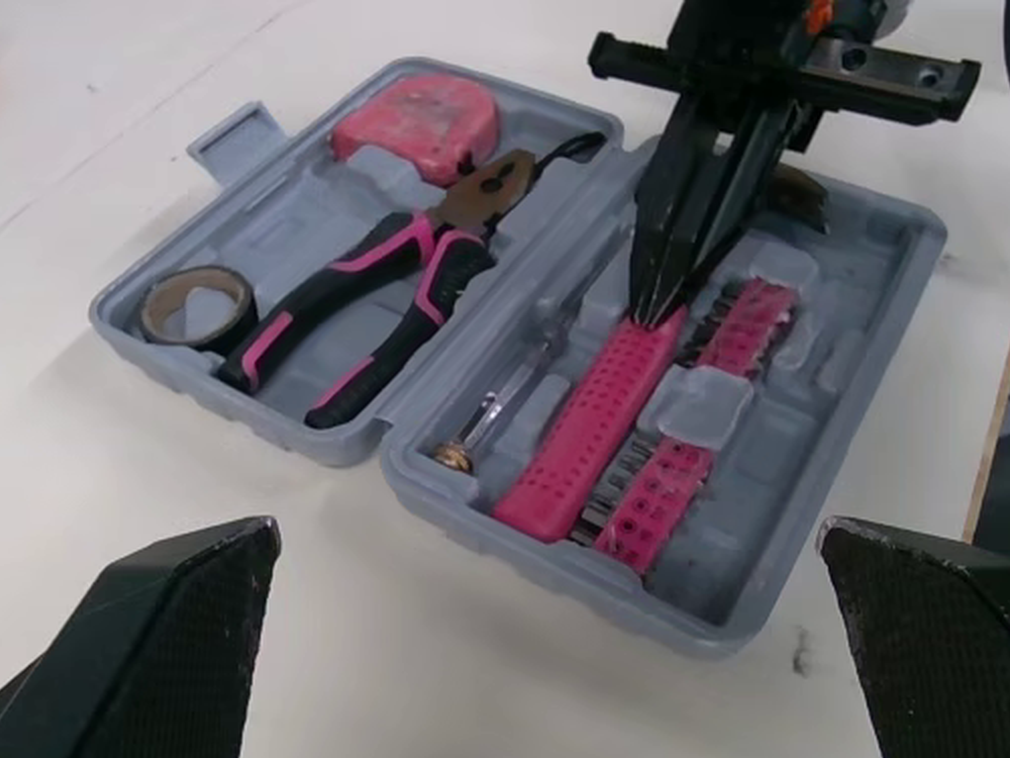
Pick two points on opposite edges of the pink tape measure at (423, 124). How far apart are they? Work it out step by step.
Real size ≈ 6.4 cm
Edge pixels: (359, 107), (496, 144)
Apparent size = sqrt((496 - 359)^2 + (144 - 107)^2) = 142 px
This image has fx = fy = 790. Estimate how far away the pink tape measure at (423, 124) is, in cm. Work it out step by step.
Depth = focal length * real size / apparent size = 790 * 6.4 / 142 = 35.6 cm
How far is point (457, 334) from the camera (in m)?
0.272
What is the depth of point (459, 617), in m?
0.228
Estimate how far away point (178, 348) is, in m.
0.278
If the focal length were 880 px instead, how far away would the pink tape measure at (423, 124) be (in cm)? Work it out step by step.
Depth = focal length * real size / apparent size = 880 * 6.4 / 142 = 39.7 cm
